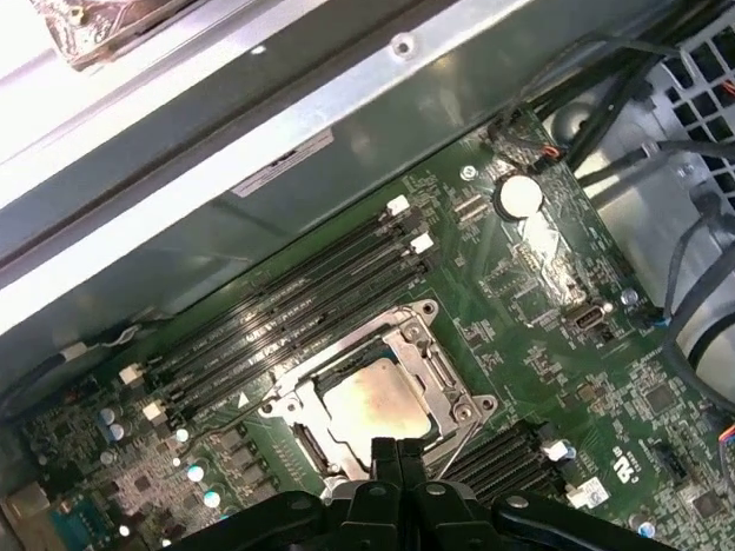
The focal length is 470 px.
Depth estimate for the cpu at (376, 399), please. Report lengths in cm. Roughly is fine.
around 22 cm
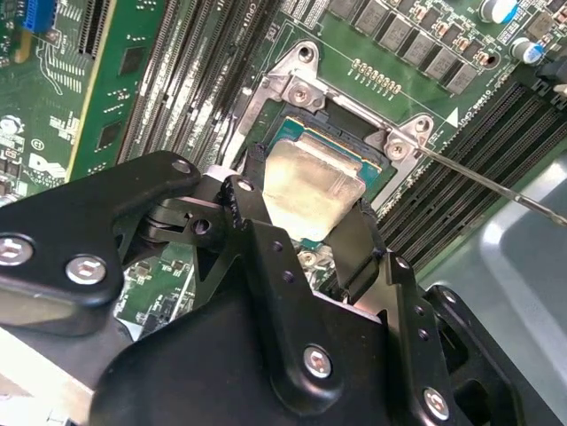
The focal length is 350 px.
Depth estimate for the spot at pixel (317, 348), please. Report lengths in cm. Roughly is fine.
around 6 cm
